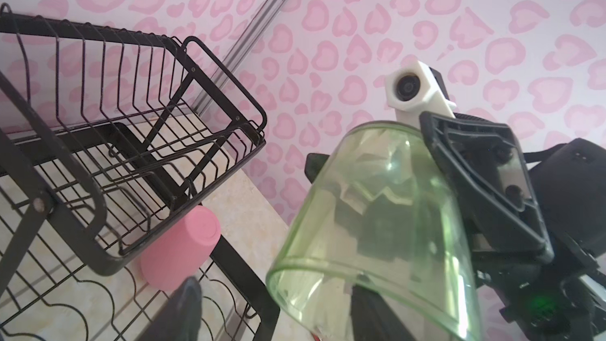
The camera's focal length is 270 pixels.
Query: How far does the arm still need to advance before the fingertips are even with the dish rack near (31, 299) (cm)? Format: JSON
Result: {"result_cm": 13.2}
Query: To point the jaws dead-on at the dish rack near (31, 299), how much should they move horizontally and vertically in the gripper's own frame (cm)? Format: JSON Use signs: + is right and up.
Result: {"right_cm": -26.1, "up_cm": -19.3}
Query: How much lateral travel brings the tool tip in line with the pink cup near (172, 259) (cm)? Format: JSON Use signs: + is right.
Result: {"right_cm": -13.2}
